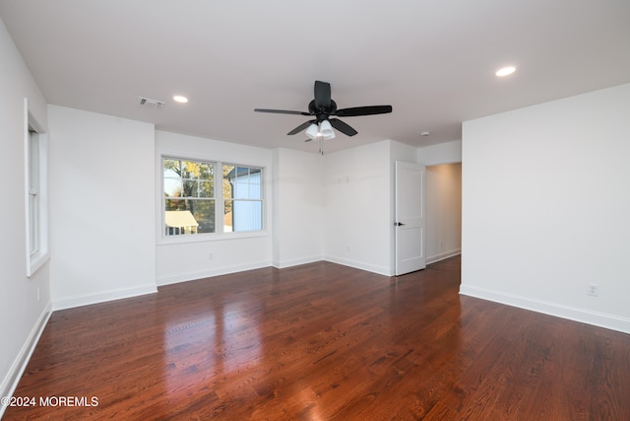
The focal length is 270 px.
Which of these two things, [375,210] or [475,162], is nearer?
[475,162]

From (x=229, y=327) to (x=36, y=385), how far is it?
1453 millimetres

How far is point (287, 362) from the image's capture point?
225cm

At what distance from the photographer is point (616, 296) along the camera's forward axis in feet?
9.23

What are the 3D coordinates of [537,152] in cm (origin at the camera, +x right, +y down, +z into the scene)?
(275, -72, 328)

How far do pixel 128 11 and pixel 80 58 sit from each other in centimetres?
97

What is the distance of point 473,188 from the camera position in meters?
3.82

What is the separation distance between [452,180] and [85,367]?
7.12m

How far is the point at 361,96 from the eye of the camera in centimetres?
297

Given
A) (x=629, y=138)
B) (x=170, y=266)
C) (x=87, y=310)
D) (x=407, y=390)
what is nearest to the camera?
(x=407, y=390)

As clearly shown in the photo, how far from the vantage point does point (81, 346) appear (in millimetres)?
2498

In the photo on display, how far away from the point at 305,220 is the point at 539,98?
170 inches

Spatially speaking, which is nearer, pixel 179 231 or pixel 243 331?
pixel 243 331

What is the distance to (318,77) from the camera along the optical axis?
2551 mm

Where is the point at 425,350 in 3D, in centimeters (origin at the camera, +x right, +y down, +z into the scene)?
(101, 127, 242)

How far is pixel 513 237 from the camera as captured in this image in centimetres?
349

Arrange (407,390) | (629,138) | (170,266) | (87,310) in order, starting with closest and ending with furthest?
(407,390)
(629,138)
(87,310)
(170,266)

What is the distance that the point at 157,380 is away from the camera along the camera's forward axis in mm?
2025

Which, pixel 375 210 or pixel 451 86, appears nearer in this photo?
pixel 451 86

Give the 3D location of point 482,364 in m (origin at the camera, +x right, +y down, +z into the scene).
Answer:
(1.40, 1.28, 2.22)

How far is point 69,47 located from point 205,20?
125 centimetres

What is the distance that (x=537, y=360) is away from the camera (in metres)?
2.28

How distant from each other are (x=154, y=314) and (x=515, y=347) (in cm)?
390
